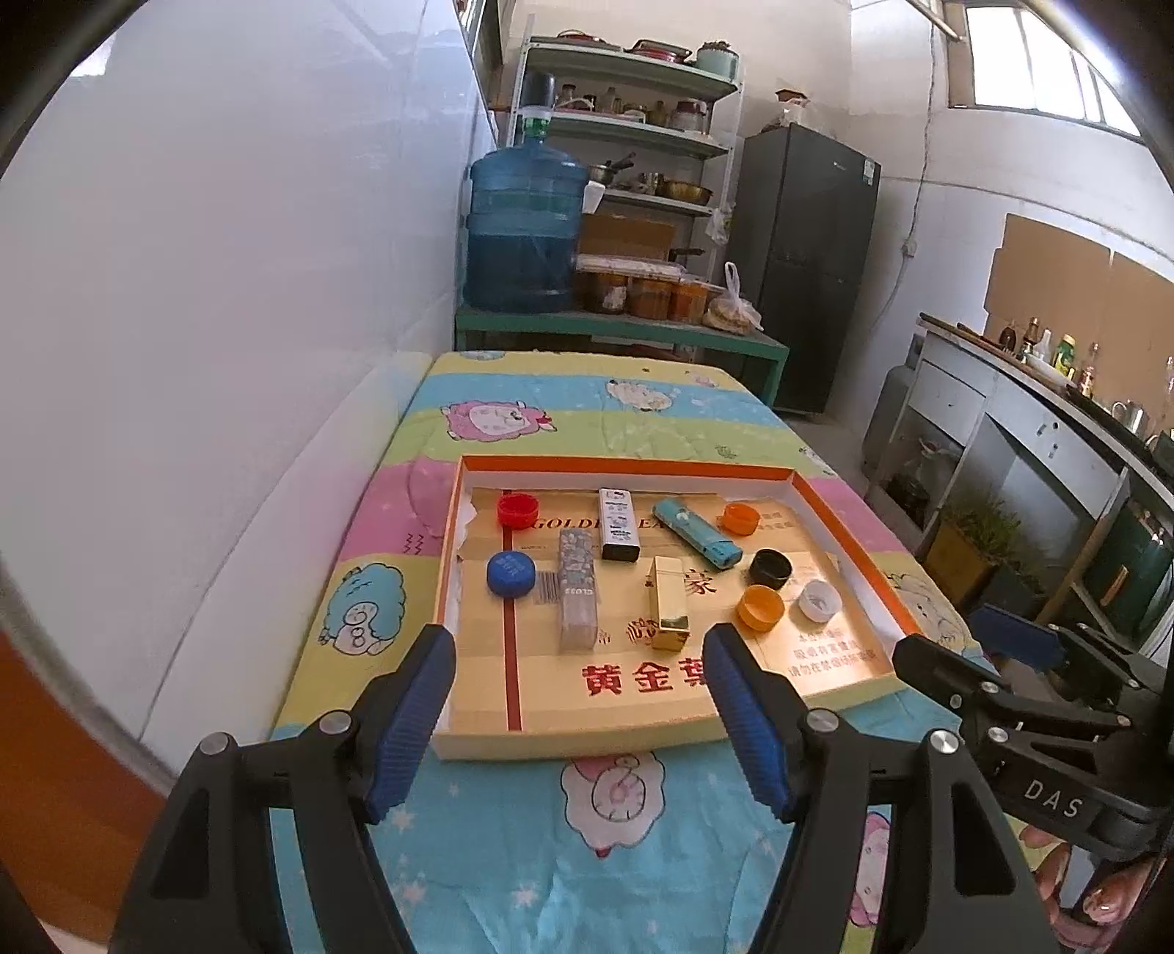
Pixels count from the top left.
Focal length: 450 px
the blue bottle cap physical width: 3.0 cm
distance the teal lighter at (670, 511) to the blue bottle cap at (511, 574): 13.9 cm
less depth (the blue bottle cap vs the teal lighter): the blue bottle cap
